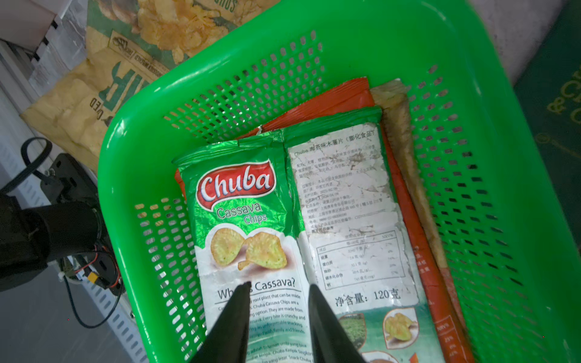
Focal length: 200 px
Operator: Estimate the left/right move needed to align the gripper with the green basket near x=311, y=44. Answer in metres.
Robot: 0.021 metres to the right.
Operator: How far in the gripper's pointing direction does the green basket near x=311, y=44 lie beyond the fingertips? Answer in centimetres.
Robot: Approx. 10.3 centimetres.
